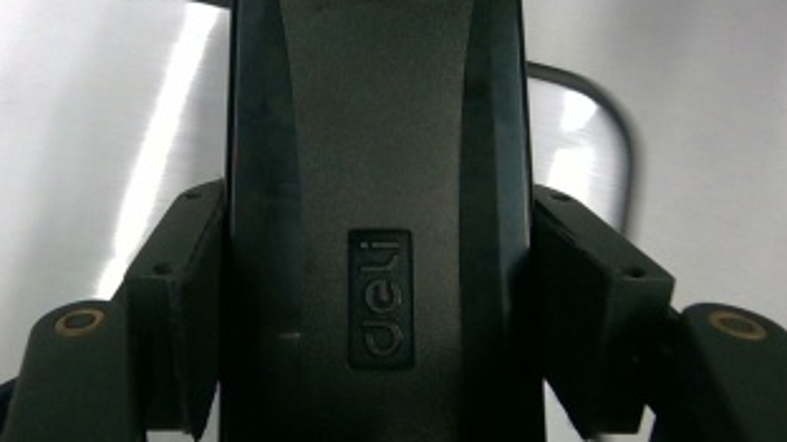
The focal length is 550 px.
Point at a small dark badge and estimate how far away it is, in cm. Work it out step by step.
Position in the image: (379, 246)
Opposite edges: (380, 231), (380, 367)
Size in pixels = 367 - 231 = 136 px
Actual size ≈ 1.9 cm
Distance = focal length * actual size / size in pixels = 550 * 1.9 / 136 = 7.7 cm
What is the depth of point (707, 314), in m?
0.061
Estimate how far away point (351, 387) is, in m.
0.074
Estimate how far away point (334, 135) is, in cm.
8.0
